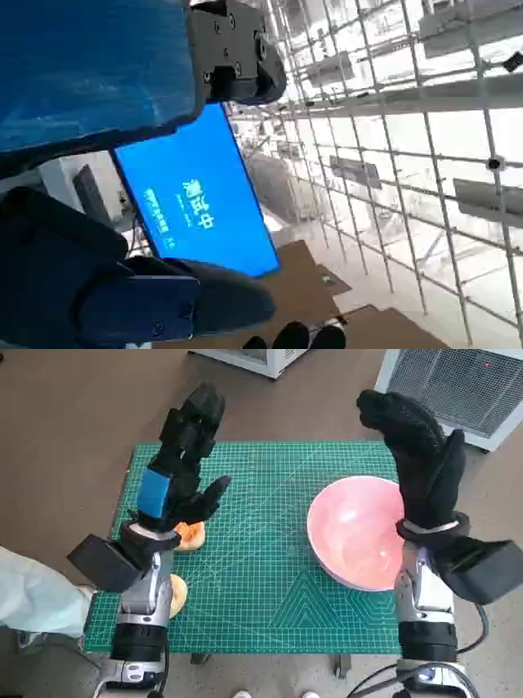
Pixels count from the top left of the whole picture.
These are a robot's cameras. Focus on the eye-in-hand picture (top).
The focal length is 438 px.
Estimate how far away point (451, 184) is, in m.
3.500
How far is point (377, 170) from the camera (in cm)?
445.2
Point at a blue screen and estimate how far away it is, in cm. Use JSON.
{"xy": [200, 199], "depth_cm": 124.9}
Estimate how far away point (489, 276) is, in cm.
335.9
